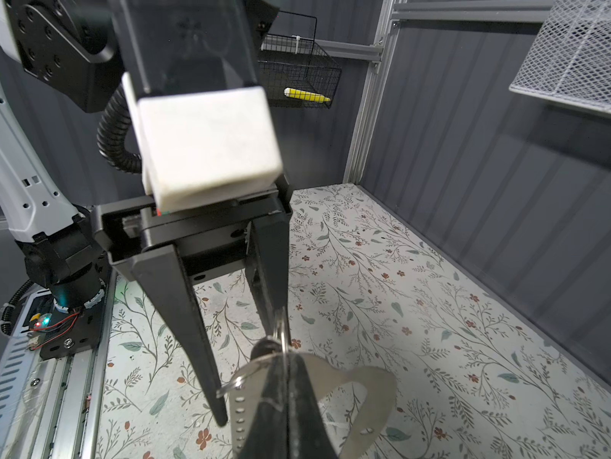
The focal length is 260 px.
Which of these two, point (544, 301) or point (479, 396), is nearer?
point (479, 396)

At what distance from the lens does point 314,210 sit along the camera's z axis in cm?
75.0

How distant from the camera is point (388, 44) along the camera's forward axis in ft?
2.40

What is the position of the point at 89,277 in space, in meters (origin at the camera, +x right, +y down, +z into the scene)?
(-0.352, 0.073, 0.399)

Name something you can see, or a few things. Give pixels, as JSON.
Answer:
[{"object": "flat silver key plate", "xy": [372, 393]}]

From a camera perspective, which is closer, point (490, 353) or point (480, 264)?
point (490, 353)

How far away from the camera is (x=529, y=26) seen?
18.80 inches

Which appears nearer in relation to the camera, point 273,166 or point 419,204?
point 273,166

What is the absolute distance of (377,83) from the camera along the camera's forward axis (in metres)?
0.78

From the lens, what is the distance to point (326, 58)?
671 millimetres

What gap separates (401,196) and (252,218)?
0.75 metres

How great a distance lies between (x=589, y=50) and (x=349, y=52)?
19.38 inches

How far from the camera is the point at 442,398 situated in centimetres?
39.5

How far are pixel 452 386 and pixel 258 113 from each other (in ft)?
1.60

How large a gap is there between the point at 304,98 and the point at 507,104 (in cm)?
40.4

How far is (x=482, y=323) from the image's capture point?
514 mm

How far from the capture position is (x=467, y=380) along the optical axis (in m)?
0.42

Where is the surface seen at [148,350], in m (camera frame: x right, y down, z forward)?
(-0.238, 0.171, 0.378)
